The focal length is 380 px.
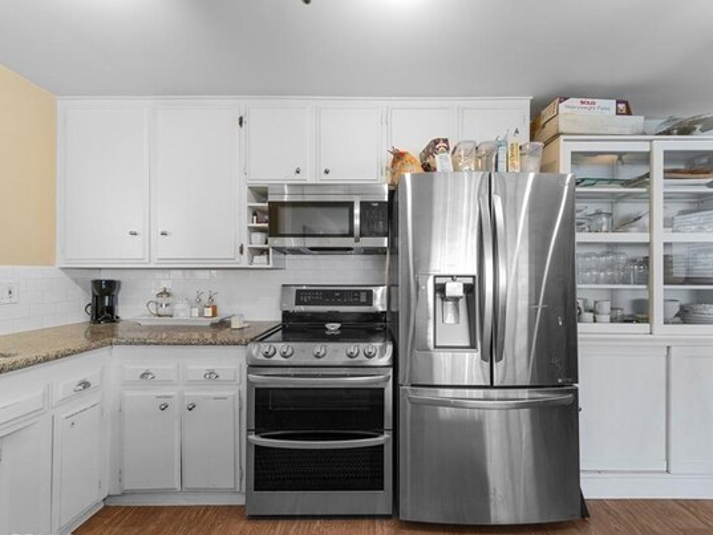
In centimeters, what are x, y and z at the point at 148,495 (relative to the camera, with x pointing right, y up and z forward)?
(-113, -124, 214)

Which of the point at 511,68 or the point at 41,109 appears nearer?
the point at 511,68

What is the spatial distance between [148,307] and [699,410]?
354 centimetres

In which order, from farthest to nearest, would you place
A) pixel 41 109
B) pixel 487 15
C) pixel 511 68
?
pixel 41 109 → pixel 511 68 → pixel 487 15

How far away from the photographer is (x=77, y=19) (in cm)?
181

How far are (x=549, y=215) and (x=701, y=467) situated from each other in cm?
174

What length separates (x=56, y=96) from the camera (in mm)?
2570

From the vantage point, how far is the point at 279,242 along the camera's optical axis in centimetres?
233

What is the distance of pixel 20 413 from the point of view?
5.19 ft

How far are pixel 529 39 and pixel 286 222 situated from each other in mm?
1593

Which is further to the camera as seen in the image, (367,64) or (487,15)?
(367,64)

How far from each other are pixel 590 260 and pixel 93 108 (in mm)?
3303

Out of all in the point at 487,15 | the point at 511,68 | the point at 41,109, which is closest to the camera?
the point at 487,15

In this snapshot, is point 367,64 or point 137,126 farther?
point 137,126

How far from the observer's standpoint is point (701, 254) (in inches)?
87.9

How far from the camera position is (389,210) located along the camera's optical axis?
2.43m

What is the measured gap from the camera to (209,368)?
2.10 m

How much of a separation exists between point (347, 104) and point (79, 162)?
176 cm

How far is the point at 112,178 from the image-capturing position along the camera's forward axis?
8.41 feet

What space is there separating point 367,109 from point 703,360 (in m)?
2.49

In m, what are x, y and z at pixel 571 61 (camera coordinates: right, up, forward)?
(1.15, 1.10, 2.01)

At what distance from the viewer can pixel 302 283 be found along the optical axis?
9.02 feet

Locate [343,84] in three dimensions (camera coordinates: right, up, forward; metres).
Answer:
(-0.07, 1.10, 2.32)
